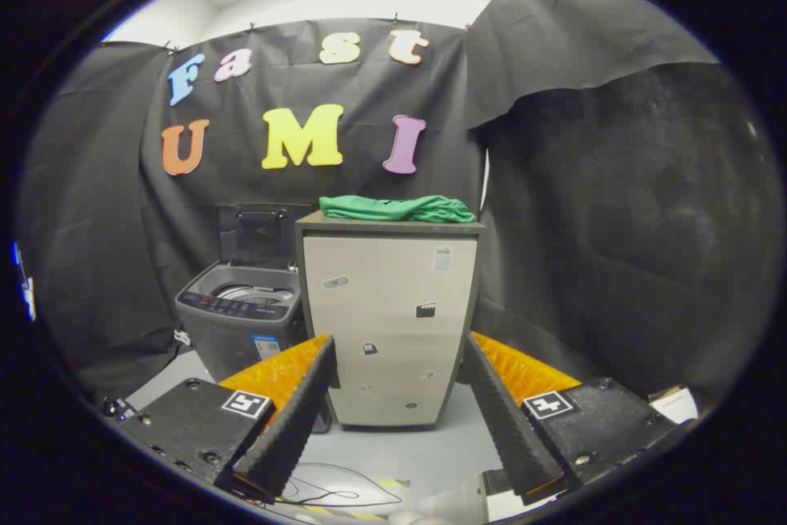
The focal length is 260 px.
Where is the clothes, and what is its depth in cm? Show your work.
Pixel: (397, 208)
Opposite edges: (319, 206), (468, 209)
Apparent size = √((468 - 319)² + (209 - 206)²) = 149 px
Physical size ≈ 33.1 cm
Distance from the camera = focal length × physical size / apparent size = 260 × 33.1 / 149 = 57.8 cm
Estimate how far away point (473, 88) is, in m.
0.900
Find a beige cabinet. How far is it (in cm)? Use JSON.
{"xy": [389, 323], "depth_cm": 54.5}
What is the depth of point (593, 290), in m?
0.515
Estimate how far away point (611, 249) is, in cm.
46.0
